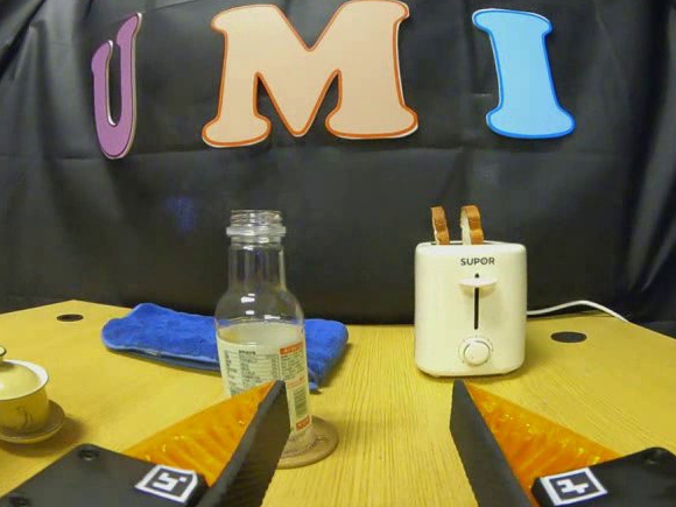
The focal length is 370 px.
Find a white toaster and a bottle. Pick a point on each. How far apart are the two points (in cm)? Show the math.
White toaster: pixel (470, 274), depth ~ 37.5 cm
Bottle: pixel (258, 312), depth ~ 22.3 cm
Offset in the image plane ~ 17.1 cm
Depth offset = 37.5 - 22.3 = 15.2 cm
Distance = sqrt(offset in the image plane**2 + depth offset**2) = sqrt(17.1**2 + 15.2**2) = 22.9 cm
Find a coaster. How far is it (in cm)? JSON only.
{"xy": [325, 437], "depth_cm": 26.3}
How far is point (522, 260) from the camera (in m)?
0.375
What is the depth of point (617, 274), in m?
0.599
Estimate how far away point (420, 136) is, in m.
0.606
